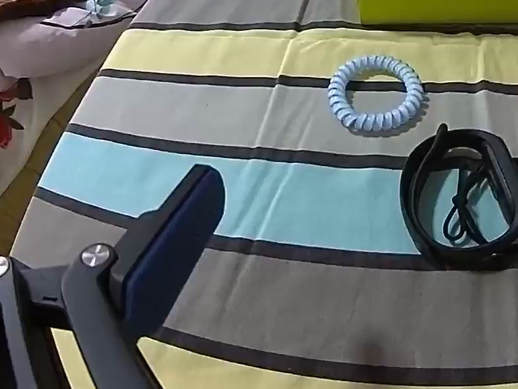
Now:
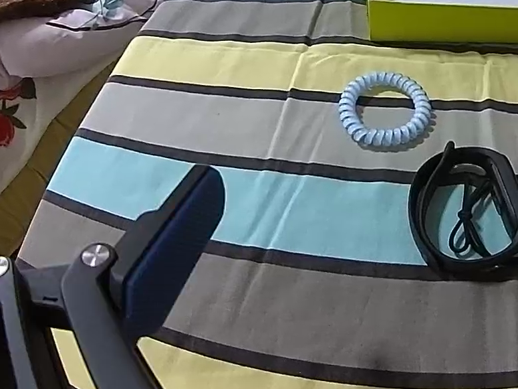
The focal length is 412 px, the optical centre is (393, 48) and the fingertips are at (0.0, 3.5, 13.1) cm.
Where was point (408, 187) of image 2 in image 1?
[399, 173]
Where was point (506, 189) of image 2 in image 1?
[502, 172]
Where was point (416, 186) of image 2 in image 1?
[408, 171]
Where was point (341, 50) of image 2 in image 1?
[332, 35]
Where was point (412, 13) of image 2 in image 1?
out of view
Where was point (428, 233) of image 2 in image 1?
[422, 220]
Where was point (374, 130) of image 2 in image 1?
[364, 114]
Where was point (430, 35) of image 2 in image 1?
[422, 16]
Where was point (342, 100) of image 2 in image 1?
[331, 85]
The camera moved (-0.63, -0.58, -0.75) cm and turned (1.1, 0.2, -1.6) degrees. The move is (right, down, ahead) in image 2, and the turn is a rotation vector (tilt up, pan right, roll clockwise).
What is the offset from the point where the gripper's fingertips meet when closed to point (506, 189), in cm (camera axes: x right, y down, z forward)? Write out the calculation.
In image 1: (502, 172)
Lens distortion: too large to triangulate
Estimated depth ≈ 17.7 cm
Right of the camera ≈ 5.2 cm
Down from the camera ≈ 6.5 cm
From the fingertips = (right, down, depth) - fingertips = (5.2, 6.5, 17.7) - (0.0, 3.5, 13.1) = (5.2, 3.0, 4.6) cm
If I closed now, would that point be between the fingertips? no
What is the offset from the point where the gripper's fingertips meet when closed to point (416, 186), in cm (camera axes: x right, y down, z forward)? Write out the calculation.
In image 1: (408, 171)
Lens distortion: small
Without the rotation = (408, 171) rotated by (-1.1, -0.2, 1.6) degrees = (403, 180)
Shift in x = 403 - 416 = -13 px
Pixels from centre = 403 - 393 = 10 px
Depth = (focal length × move right - pixels from centre × move ahead) / shift = (412 × (-0.63) - 10 × (-0.75)) / (-13) = (-259.56 - (-7.5)) / (-13) = -252.06 / (-13) = 19.4 cm
Right of the camera ≈ 1.1 cm
Down from the camera ≈ 6.7 cm
From the fingertips = (right, down, depth) - fingertips = (1.1, 6.7, 19.4) - (0.0, 3.5, 13.1) = (1.1, 3.2, 6.3) cm
If I closed now, would that point be between the fingertips? no
